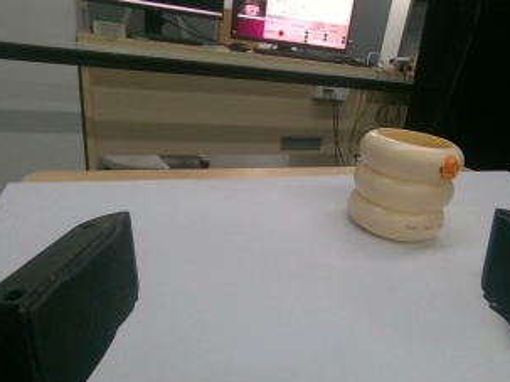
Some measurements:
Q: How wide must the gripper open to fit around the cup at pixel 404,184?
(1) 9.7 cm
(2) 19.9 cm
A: (1)
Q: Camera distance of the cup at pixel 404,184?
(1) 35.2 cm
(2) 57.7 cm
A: (1)
